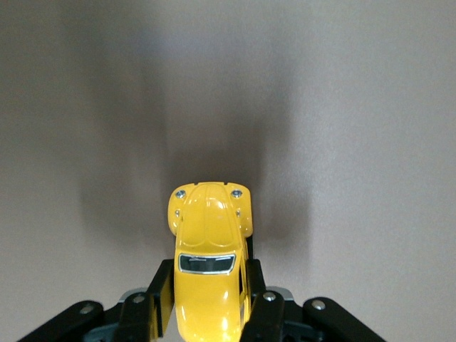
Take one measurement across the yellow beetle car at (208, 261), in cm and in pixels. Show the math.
True size ≈ 3.4 cm
Edges: (174, 261), (245, 261)
Size in the image = 245 - 174 = 71 px
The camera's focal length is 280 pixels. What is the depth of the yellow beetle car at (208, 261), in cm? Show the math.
Distance from the camera = focal length × true size / size in the image = 280 × 3.4 / 71 = 13.4 cm
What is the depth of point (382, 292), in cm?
16.6
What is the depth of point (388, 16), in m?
0.143
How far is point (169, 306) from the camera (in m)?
0.137
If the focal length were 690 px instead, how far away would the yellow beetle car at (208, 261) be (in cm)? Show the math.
Distance from the camera = focal length × true size / size in the image = 690 × 3.4 / 71 = 33.0 cm
